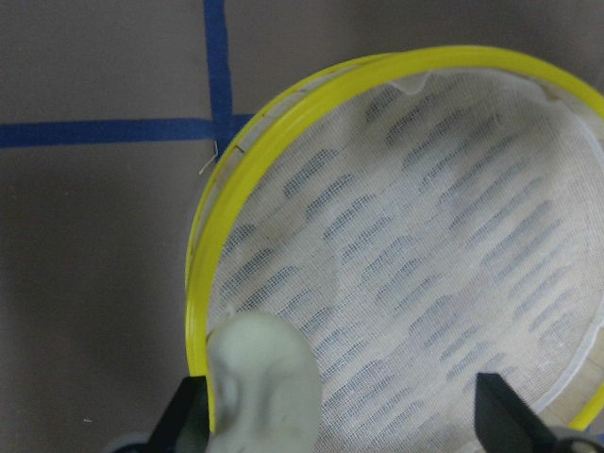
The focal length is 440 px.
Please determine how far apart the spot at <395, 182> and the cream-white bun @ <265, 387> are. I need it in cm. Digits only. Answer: 10.8
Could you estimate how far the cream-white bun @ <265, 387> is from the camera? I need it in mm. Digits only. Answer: 172
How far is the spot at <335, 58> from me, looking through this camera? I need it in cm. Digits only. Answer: 20.9
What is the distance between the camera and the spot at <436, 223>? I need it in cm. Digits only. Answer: 21.8
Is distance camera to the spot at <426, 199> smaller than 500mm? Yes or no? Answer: yes
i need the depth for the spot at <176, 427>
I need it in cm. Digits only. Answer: 11.4
